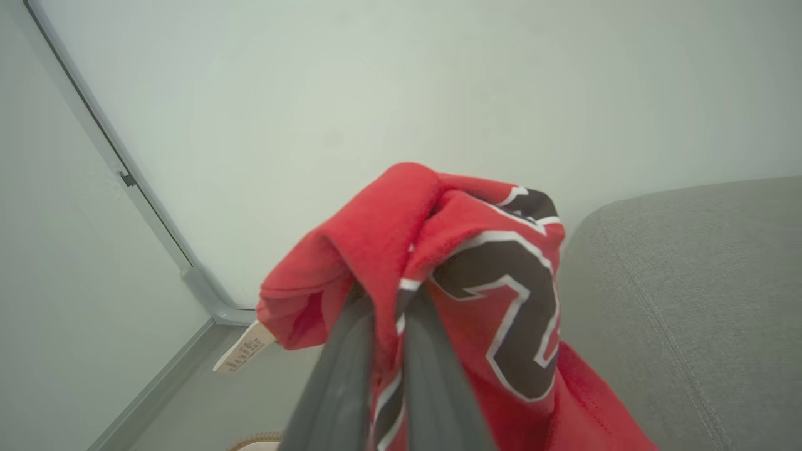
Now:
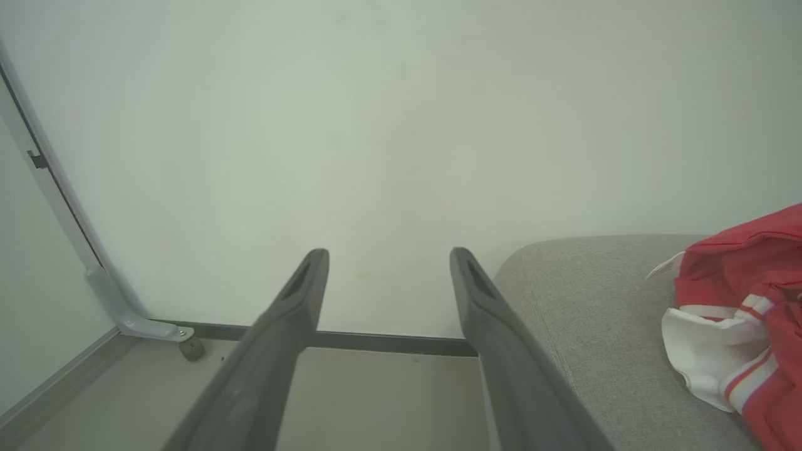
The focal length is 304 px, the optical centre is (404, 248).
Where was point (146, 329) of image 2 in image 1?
[237, 317]
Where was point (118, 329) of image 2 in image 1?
[213, 320]
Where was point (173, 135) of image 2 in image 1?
[241, 140]
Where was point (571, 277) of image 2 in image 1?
[660, 235]
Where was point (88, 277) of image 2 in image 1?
[183, 277]
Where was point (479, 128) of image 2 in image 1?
[541, 88]
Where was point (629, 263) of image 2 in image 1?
[724, 214]
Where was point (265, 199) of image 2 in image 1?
[330, 189]
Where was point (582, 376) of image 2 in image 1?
[684, 334]
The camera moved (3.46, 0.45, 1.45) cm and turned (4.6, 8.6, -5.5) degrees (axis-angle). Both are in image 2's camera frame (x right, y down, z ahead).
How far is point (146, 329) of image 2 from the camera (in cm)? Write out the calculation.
Same point in image 1: (237, 317)
Lens distortion: too large to triangulate
Depth by eye ≈ 70.6 cm
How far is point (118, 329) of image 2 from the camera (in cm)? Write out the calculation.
Same point in image 1: (213, 320)
Lens distortion: too large to triangulate
Depth by eye ≈ 72.4 cm
